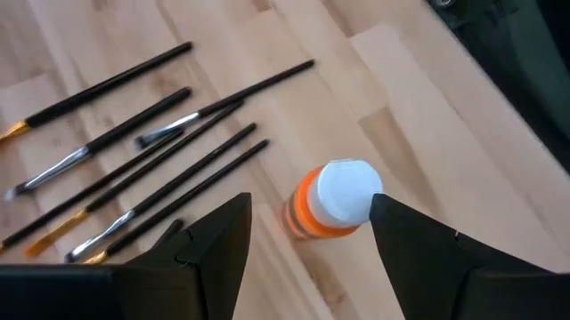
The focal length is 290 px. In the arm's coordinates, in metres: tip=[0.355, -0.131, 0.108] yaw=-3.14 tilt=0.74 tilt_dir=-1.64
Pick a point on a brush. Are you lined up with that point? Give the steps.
Brush: at (135, 234)
Spot straight below the gripper: (308, 219)
Error right in the image ≈ -0.104 m
Error up in the image ≈ 0.005 m, after correcting for the viewing angle (in raw pixels, the point is below the landing spot)
Image right, in the arm's axes = (cos(yaw), sin(yaw)) = (cos(-3.14), sin(-3.14)) = (-1.000, -0.002)
Image up, in the arm's axes = (-sin(yaw), cos(yaw)) = (0.002, -1.000)
Move = error right · image right + error up · image up = -0.104 · (-1.000, -0.002) + 0.005 · (0.002, -1.000) = (0.104, -0.005) m
Goal = tip + move = (0.355, -0.131) + (0.104, -0.005) = (0.459, -0.136) m
Distance to move = √(0.104² + (-0.005)²) = 0.104 m
Lined up (within 0.02 m)? 0.104 ≥ 0.02, so no
